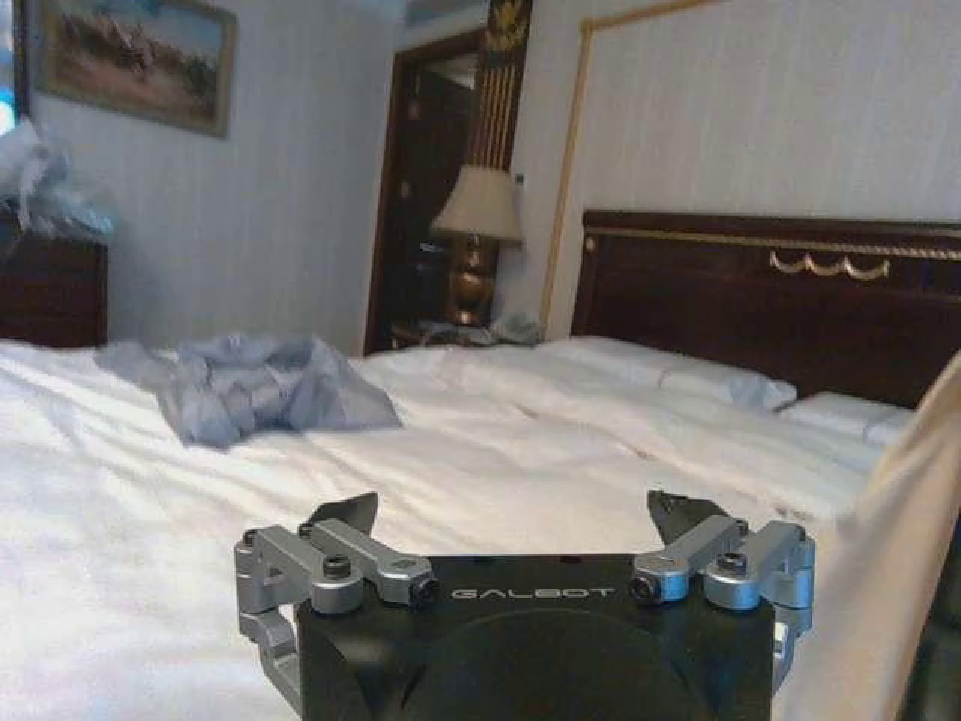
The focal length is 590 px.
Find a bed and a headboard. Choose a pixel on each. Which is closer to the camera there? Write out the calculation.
Bed: pixel (452, 436), depth ≈ 109.8 cm
Headboard: pixel (766, 287), depth ≈ 197.6 cm
Depths: 109.8 < 197.6
Closer to the camera: bed
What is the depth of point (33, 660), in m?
0.399
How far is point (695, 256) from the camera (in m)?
2.156
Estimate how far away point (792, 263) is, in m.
1.913
